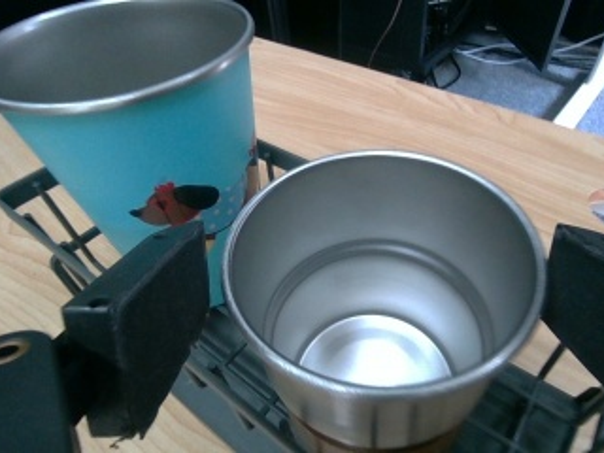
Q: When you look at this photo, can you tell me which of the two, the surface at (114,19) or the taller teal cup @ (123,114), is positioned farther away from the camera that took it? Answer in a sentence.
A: In terms of distance to the camera, between the surface at (114,19) and the taller teal cup @ (123,114) the larger belongs to the surface at (114,19).
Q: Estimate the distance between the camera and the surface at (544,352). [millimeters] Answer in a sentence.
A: Relative to the camera, the surface at (544,352) sits at a depth of 206 millimeters.
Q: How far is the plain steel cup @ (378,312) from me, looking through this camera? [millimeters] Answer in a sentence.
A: Relative to the camera, the plain steel cup @ (378,312) sits at a depth of 146 millimeters.
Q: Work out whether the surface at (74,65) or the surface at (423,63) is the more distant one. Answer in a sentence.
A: Measured from the camera, the farther of the surface at (74,65) and the surface at (423,63) is the surface at (423,63).
